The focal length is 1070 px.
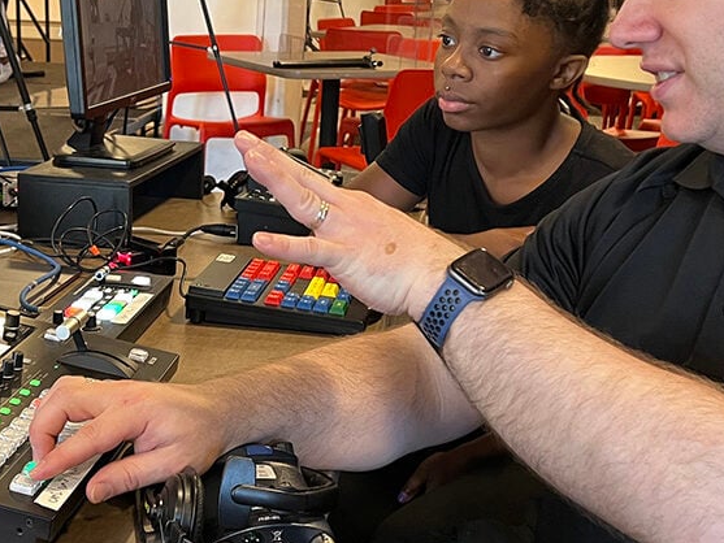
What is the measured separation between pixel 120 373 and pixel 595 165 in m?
1.23

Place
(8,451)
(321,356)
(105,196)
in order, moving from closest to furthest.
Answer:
(8,451)
(321,356)
(105,196)

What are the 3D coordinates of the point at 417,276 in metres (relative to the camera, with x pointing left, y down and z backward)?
(-0.05, 0.00, -0.99)

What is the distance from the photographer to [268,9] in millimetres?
5602

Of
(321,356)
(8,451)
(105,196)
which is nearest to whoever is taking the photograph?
(8,451)

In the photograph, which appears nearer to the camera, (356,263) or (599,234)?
(356,263)

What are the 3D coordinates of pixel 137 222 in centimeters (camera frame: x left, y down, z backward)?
(43, -9, -201)

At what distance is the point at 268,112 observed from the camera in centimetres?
576

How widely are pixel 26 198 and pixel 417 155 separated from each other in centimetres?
88

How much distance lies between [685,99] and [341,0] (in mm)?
5706

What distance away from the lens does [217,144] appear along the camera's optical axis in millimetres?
5197

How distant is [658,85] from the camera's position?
3.97ft

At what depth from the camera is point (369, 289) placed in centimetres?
101

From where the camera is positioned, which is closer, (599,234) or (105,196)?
(599,234)

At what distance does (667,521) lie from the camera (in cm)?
89

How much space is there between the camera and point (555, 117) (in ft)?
7.00

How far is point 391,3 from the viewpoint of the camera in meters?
6.68

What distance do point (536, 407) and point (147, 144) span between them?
1.19 m

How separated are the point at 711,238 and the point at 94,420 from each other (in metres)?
0.70

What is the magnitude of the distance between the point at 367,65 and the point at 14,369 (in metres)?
3.34

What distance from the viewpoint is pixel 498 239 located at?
6.20 feet

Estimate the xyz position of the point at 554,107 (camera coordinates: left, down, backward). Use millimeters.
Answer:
(-361, -313, -2117)

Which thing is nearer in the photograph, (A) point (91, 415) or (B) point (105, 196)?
(A) point (91, 415)
